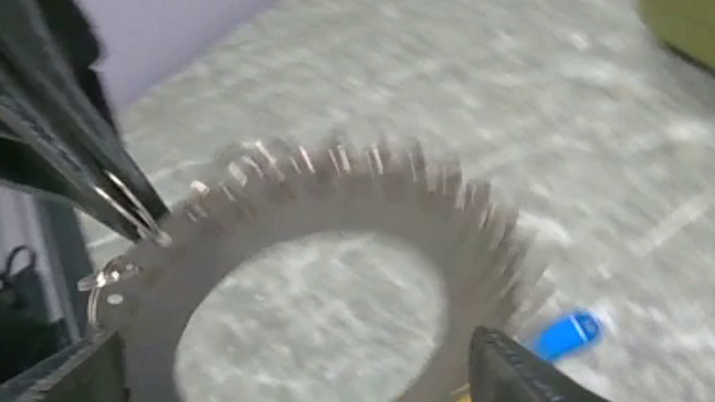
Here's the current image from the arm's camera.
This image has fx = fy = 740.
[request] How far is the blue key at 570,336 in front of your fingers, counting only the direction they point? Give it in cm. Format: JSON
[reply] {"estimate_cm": 15.6}
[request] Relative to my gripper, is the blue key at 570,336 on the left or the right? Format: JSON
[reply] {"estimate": "right"}
